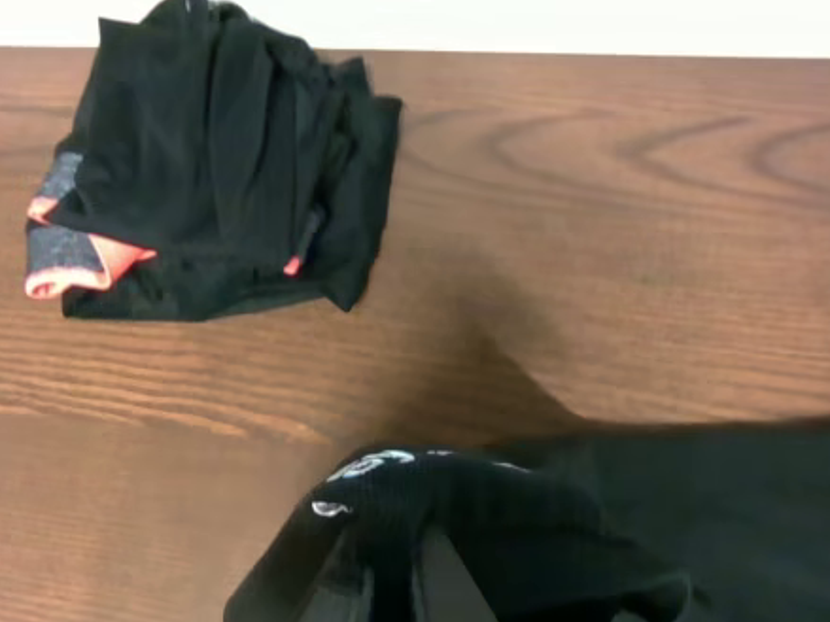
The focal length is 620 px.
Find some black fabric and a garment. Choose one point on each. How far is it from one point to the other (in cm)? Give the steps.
Black fabric: pixel (233, 138), depth ≈ 38.7 cm
Garment: pixel (700, 547), depth ≈ 36.0 cm
Difference across the image ≈ 37.6 cm
Depth difference = 38.7 - 36.0 = 2.7 cm
Straight-line distance = sqrt(difference across the image^2 + depth difference^2) = sqrt(37.6^2 + 2.7^2) = 37.7 cm
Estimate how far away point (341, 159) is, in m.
0.443
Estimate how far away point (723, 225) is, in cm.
45.1
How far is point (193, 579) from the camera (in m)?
0.394
